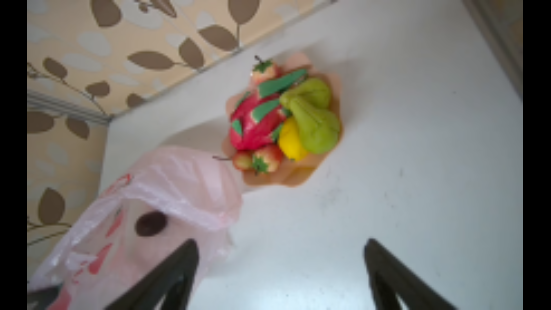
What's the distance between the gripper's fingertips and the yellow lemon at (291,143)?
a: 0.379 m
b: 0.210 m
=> b
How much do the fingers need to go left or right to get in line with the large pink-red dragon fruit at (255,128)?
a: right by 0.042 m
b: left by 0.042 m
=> b
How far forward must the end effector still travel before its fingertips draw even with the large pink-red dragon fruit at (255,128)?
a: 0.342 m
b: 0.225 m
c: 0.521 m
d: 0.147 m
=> b
